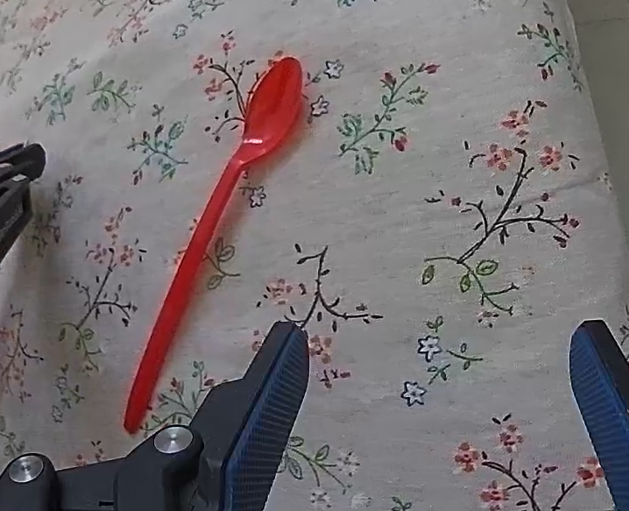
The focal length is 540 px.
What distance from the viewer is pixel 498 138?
0.19 metres

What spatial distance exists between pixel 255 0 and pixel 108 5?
13.0 centimetres

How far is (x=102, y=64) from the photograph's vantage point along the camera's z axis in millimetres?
297

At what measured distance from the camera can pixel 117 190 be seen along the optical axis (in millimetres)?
273

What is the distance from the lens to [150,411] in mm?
244

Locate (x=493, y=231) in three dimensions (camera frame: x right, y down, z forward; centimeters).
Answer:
(6.6, -0.8, 19.0)

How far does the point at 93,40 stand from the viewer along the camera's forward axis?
1.027 ft

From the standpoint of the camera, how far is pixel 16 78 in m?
0.35

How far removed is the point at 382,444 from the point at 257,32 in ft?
0.64

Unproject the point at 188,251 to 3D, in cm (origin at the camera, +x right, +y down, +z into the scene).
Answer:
(-5.7, -0.1, 23.8)

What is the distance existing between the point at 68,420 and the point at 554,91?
0.958 feet

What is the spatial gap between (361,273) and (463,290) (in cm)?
4.1

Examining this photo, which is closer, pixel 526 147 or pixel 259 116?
pixel 526 147

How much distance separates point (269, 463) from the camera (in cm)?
9.3

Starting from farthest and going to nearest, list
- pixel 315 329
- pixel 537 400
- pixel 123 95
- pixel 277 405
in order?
pixel 123 95 → pixel 315 329 → pixel 537 400 → pixel 277 405

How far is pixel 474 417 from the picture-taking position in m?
0.18

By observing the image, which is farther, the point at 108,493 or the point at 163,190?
the point at 163,190

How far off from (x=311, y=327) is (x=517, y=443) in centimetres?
9.1

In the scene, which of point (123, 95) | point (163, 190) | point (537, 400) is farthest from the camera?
point (123, 95)

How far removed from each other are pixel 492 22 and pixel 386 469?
7.38 inches

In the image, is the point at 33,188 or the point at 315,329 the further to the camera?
the point at 33,188

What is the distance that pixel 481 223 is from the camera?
0.19 metres

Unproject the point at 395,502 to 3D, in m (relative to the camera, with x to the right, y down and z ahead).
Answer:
(0.027, 0.097, 0.193)
